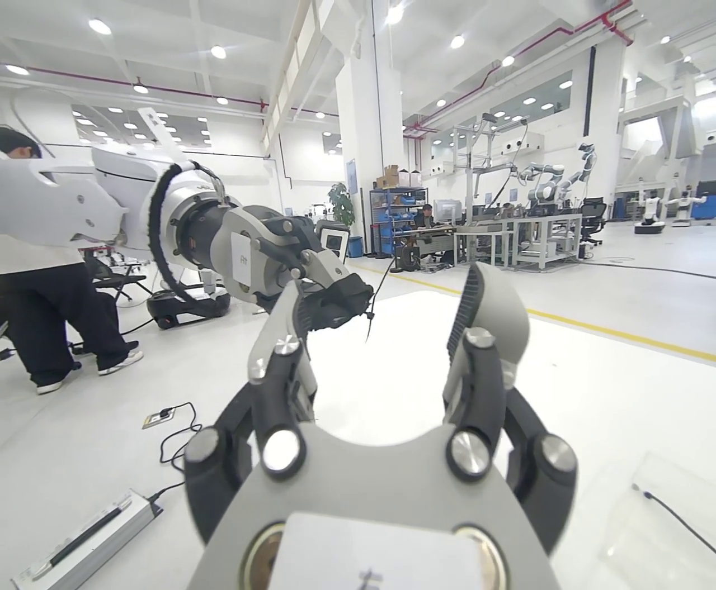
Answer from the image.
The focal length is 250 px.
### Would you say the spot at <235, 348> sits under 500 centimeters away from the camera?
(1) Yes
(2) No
1

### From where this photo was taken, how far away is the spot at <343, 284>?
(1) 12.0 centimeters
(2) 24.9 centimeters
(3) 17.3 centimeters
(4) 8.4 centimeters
3

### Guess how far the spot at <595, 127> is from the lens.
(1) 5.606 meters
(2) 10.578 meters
1

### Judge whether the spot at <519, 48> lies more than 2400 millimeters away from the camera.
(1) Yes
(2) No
1

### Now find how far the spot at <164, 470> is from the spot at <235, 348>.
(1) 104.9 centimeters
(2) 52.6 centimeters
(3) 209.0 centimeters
1

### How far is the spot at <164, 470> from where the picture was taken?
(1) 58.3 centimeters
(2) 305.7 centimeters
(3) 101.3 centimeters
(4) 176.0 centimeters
3

